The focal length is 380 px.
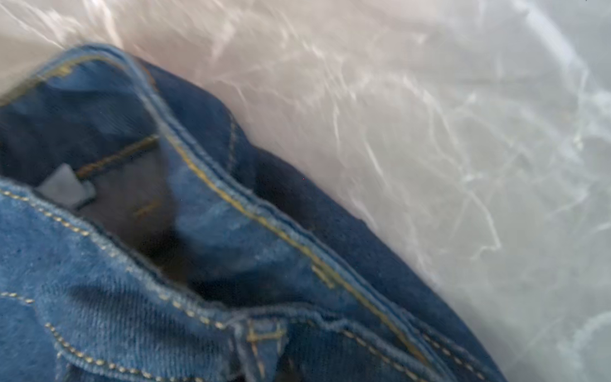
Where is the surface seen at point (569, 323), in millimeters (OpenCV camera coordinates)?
(76, 35, 125)

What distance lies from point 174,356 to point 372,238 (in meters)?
0.07

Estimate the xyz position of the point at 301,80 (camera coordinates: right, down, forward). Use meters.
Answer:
(-0.002, -0.037, 0.130)

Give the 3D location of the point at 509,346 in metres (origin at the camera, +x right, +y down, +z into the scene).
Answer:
(0.060, 0.042, 0.127)

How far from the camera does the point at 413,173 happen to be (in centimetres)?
12.7

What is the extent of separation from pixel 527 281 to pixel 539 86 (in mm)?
56

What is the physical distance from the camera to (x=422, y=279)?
12.9 cm

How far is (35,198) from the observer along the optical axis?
0.298 feet

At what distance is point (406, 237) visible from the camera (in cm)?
12.9

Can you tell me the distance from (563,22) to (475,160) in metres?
0.05

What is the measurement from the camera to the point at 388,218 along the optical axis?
0.423ft

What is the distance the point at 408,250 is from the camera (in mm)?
129

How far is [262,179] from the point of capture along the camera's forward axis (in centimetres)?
12.8

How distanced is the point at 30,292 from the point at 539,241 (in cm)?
15.2

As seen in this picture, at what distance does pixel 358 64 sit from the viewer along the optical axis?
12.7 centimetres

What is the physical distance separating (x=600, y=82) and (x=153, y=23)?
0.494 feet

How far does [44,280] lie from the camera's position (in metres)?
0.10

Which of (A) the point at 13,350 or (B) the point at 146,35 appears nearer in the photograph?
(A) the point at 13,350

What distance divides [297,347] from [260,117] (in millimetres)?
72
